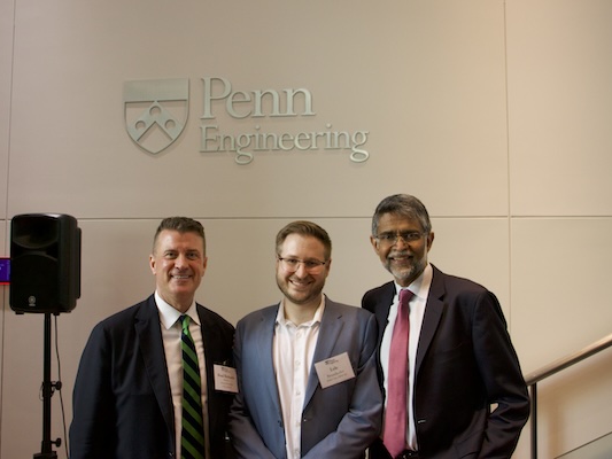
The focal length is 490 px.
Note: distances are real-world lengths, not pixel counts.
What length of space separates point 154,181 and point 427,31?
201 centimetres

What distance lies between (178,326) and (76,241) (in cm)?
116

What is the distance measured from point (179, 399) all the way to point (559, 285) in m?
2.38

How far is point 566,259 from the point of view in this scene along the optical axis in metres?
3.08

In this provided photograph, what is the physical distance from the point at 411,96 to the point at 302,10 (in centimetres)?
91

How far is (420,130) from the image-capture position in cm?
312

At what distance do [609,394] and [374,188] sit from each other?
1.93 meters

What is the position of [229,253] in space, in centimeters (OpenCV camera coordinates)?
(-50, 15, 320)

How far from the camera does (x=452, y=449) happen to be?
183cm

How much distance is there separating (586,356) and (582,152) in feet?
4.06

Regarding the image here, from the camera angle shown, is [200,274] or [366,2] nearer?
[200,274]

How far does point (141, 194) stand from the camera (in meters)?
3.27

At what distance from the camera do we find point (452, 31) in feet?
10.2

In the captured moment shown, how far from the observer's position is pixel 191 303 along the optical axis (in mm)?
2106

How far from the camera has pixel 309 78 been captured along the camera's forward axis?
318 centimetres

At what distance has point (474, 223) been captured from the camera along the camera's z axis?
3.08 m

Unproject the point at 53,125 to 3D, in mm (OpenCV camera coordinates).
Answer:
(-1728, -711, 3359)

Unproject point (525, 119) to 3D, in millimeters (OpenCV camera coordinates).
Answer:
(1365, -683, 3089)

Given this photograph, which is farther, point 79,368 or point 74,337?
point 74,337

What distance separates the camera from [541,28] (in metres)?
3.11
